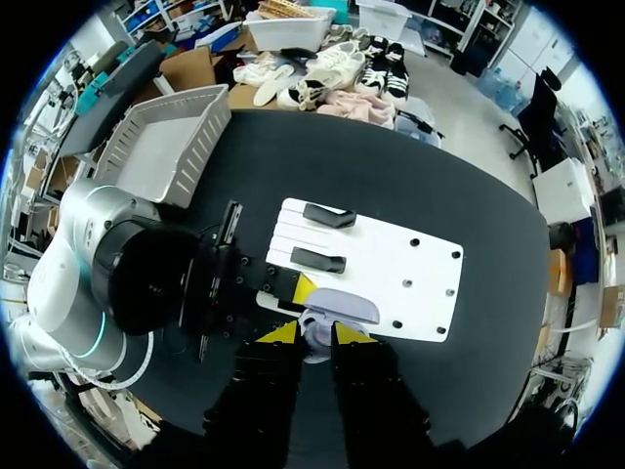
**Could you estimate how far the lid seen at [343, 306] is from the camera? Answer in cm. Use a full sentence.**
The distance between the lens and the lid seen at [343, 306] is 11.6 cm.

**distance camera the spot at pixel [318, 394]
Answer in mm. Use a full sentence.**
Seen from the camera, the spot at pixel [318, 394] lies at a depth of 255 mm.

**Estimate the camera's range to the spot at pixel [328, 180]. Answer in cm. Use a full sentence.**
From where the picture was taken, the spot at pixel [328, 180] is about 30.8 cm away.

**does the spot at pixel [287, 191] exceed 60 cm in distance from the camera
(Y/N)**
N

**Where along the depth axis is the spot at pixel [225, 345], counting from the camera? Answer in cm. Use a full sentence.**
The estimated depth of the spot at pixel [225, 345] from the camera is 26.7 cm.

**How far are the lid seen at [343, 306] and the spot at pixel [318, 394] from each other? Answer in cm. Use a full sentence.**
The segment joining the lid seen at [343, 306] and the spot at pixel [318, 394] has a length of 23.7 cm.

